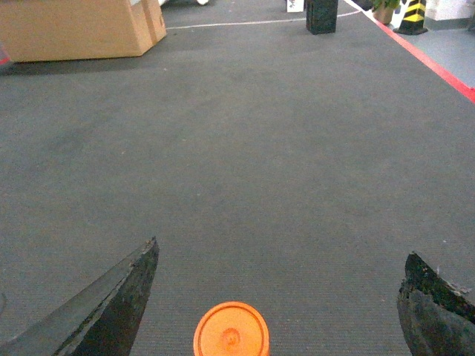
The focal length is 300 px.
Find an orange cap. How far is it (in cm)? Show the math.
Pixel: (231, 329)
Opposite edges: (196, 328), (267, 328)
Span in the image = 267 - 196 = 71 px
Actual span ~ 4.2 cm
Distance = focal length * actual span / span in the image = 300 * 4.2 / 71 = 17.7 cm
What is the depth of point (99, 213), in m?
0.385
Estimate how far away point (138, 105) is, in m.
0.648
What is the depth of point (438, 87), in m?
0.610
